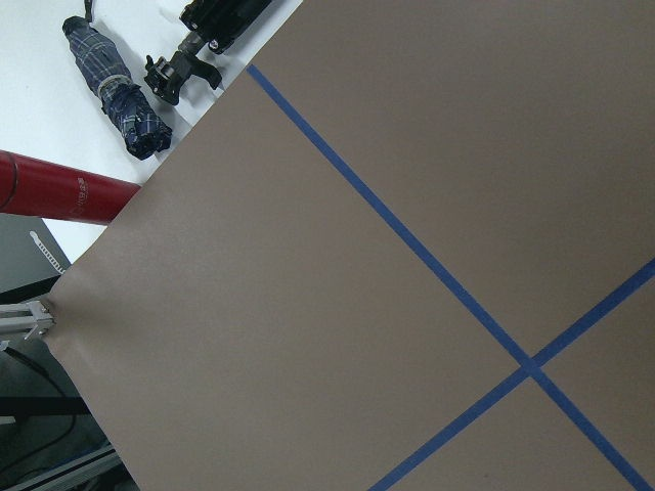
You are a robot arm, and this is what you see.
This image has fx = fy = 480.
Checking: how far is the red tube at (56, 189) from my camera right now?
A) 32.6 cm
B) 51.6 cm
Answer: B)
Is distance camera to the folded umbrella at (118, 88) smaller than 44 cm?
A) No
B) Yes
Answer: A)
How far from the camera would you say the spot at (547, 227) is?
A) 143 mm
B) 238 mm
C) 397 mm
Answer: C)
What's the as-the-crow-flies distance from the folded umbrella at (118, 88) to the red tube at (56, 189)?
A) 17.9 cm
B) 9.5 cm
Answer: A)
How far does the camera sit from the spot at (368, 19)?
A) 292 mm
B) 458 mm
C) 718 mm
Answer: B)
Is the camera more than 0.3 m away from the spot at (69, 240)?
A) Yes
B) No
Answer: A)
